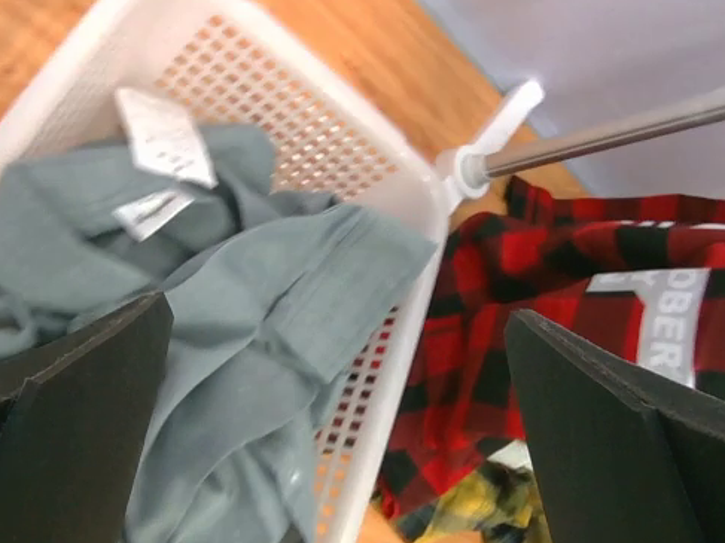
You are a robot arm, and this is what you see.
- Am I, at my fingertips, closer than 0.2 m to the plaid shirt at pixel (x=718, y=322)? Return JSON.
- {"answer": false}
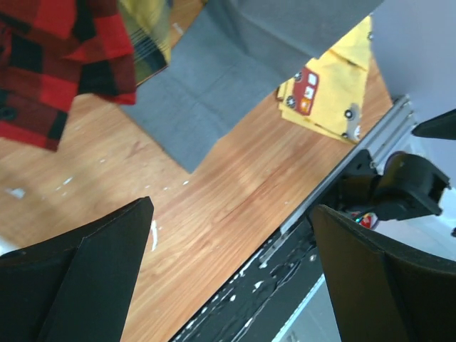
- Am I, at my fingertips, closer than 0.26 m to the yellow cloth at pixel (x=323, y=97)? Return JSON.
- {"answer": false}
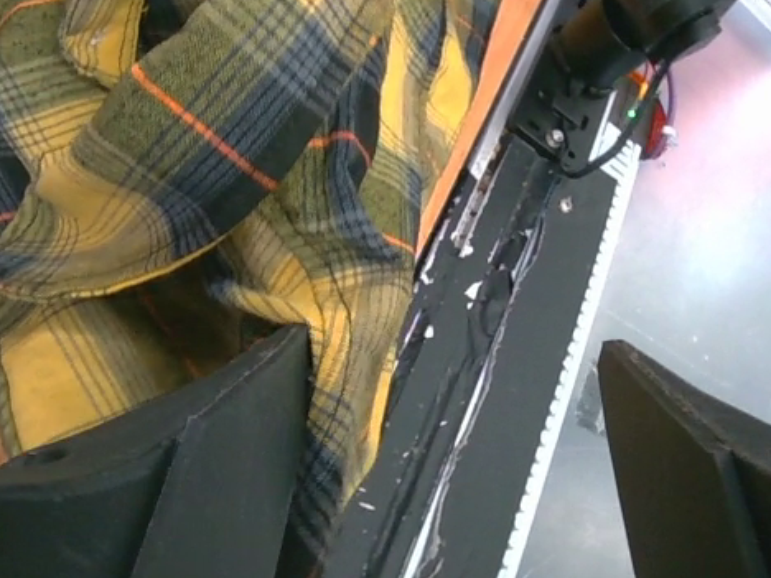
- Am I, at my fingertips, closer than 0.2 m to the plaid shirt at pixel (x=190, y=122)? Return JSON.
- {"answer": true}
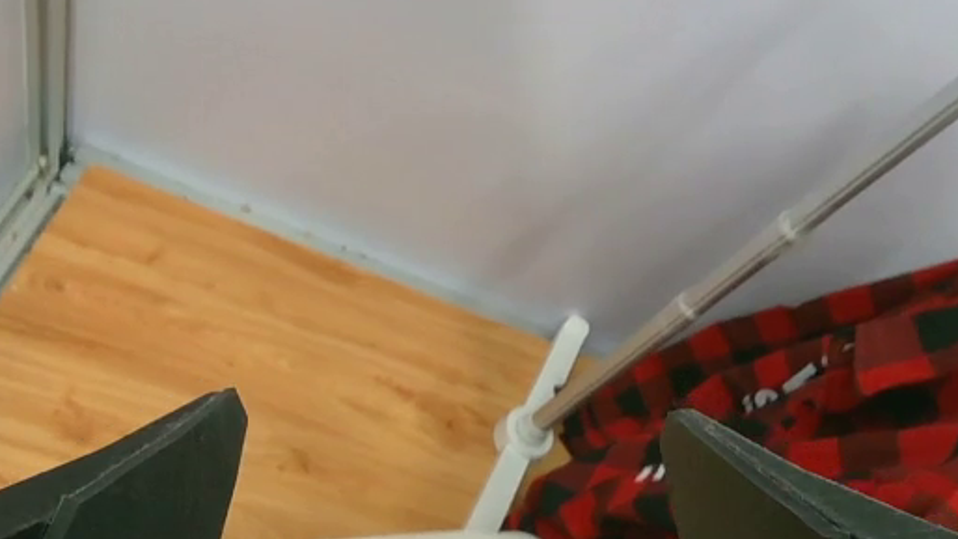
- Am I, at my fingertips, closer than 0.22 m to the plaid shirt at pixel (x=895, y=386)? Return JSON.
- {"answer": false}
